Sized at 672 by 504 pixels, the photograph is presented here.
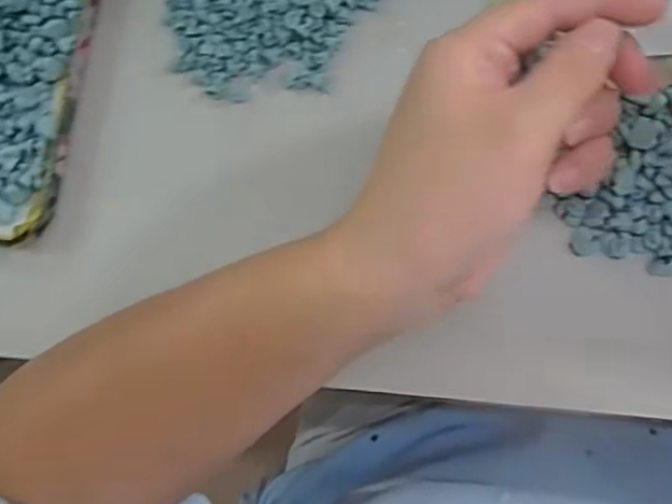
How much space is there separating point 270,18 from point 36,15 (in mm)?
121

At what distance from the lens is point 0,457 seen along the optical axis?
285 mm

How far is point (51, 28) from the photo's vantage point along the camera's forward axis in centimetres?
32.4

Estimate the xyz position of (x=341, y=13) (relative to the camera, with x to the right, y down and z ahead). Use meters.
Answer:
(0.003, -0.112, 0.301)

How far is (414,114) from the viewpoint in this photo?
0.218 metres

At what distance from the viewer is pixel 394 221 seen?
0.217 m

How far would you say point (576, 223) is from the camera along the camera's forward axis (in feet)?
0.949

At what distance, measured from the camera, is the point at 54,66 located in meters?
0.326

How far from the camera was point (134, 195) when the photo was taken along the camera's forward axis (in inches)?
13.47

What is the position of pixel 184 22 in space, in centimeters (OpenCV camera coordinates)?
(-7.4, -11.3, 31.6)

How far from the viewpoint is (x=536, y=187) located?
0.698 ft

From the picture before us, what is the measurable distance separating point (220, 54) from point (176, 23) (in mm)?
28

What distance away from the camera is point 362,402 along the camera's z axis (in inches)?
19.35

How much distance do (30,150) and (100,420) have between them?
139 millimetres

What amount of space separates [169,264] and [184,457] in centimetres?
11.0

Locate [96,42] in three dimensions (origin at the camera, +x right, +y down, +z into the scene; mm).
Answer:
(-120, -106, 328)
